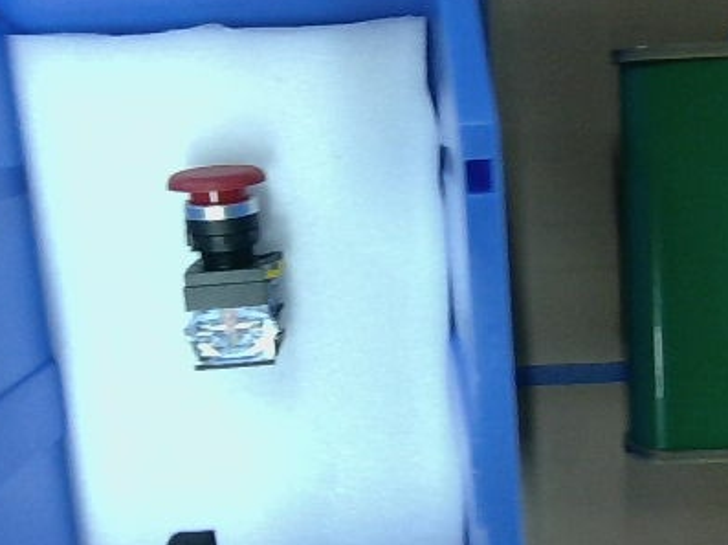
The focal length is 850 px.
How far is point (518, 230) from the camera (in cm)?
38.8
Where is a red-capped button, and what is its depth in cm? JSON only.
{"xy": [213, 184], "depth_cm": 32.0}
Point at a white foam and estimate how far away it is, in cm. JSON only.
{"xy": [318, 459], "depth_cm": 37.1}
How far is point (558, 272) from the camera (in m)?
0.392
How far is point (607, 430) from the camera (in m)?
0.406
